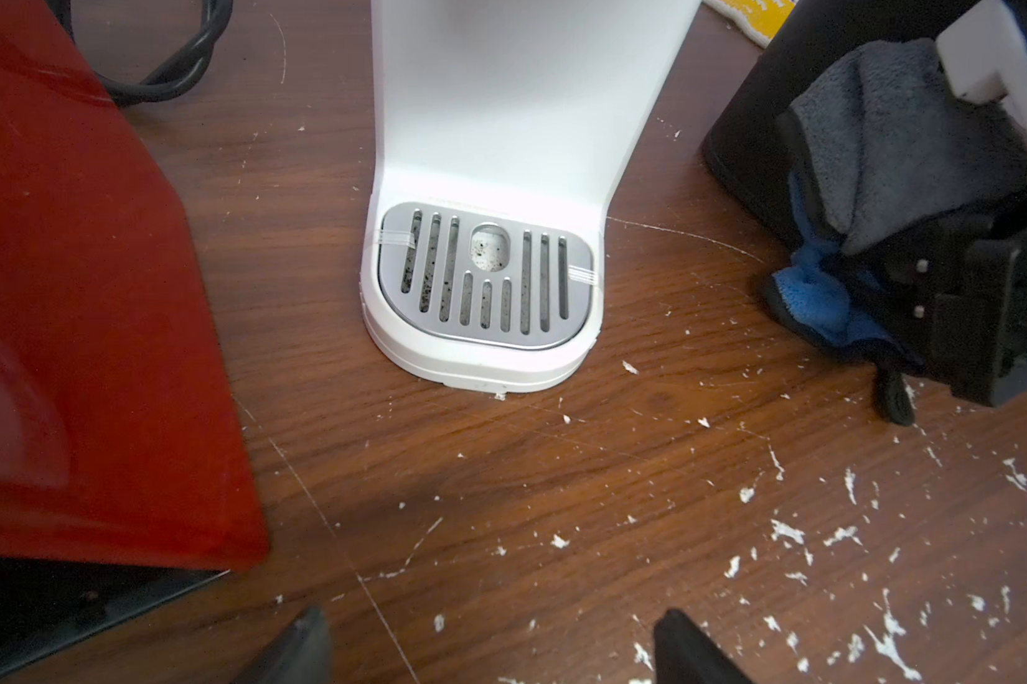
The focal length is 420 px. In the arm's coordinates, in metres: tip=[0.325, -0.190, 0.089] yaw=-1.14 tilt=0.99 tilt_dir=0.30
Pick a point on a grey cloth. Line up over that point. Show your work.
Grey cloth: pixel (898, 148)
Where the gripper would land: (449, 606)
Offset right in the picture ≈ 0.186 m
Offset up in the picture ≈ 0.170 m
Picture right, in the arm's axes = (cos(yaw), sin(yaw)) = (cos(-1.14), sin(-1.14)) = (0.418, -0.909)
Picture up, in the arm's axes = (-sin(yaw), cos(yaw)) = (0.909, 0.418)
Move = offset right · picture right + offset up · picture up = 0.186 · (0.418, -0.909) + 0.170 · (0.909, 0.418) = (0.232, -0.098) m
New position = tip + move = (0.325, -0.190) + (0.232, -0.098) = (0.557, -0.288) m
Distance to move = √(0.232² + (-0.098)²) = 0.252 m
Lined up to begin with (within 0.02 m)? 0.252 ≥ 0.02, so no
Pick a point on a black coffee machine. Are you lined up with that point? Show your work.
Black coffee machine: pixel (808, 53)
Where the gripper would land: (449, 606)
Offset right in the picture ≈ 0.183 m
Offset up in the picture ≈ 0.258 m
Picture right, in the arm's axes = (cos(yaw), sin(yaw)) = (cos(-1.14), sin(-1.14)) = (0.418, -0.909)
Picture up, in the arm's axes = (-sin(yaw), cos(yaw)) = (0.909, 0.418)
Move = offset right · picture right + offset up · picture up = 0.183 · (0.418, -0.909) + 0.258 · (0.909, 0.418) = (0.311, -0.059) m
New position = tip + move = (0.325, -0.190) + (0.311, -0.059) = (0.636, -0.249) m
Distance to move = √(0.311² + (-0.059)²) = 0.317 m
Lined up (within 0.02 m)? 0.317 ≥ 0.02, so no
